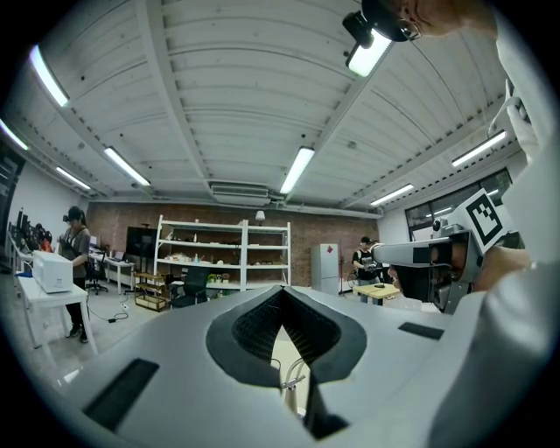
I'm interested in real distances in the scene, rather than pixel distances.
1. Can you measure pixel [178, 297] to pixel [219, 180]?
224 cm
2. Pick the farther one: pixel [219, 180] or pixel [353, 141].
pixel [219, 180]
3. Compare the depth of pixel [227, 203] and pixel [283, 164]; which is closer to the camera?
pixel [283, 164]
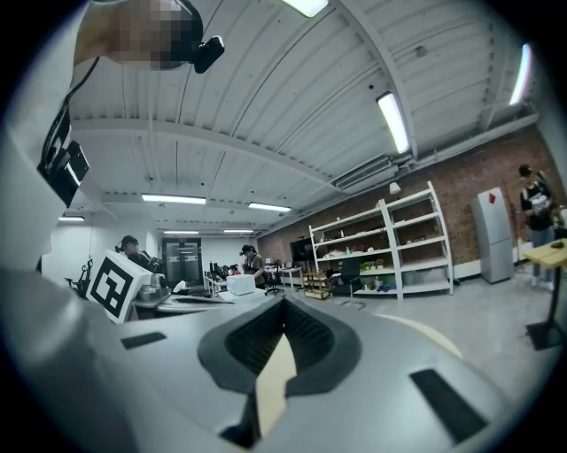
4. Can you measure pixel [235, 158] to pixel [381, 156]?
269 cm
5. Pick the farther one: pixel [249, 107] or pixel [246, 180].
pixel [246, 180]
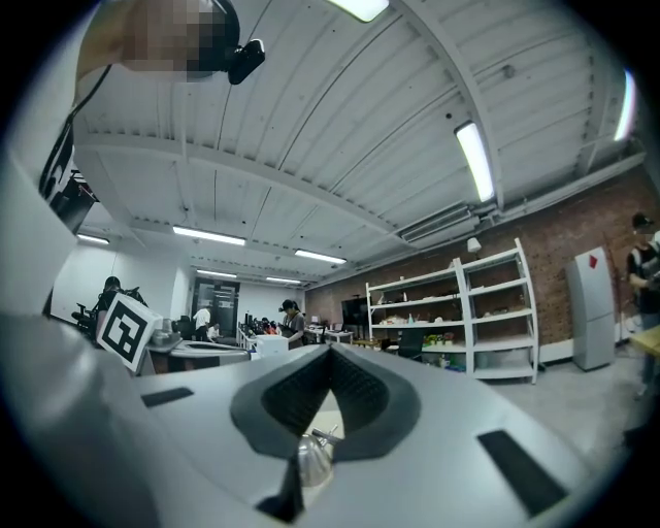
6. Can you measure pixel [384, 298] to pixel [363, 258]?
128 cm
7. Pick the farther one: pixel [231, 319] or pixel [416, 250].
pixel [231, 319]
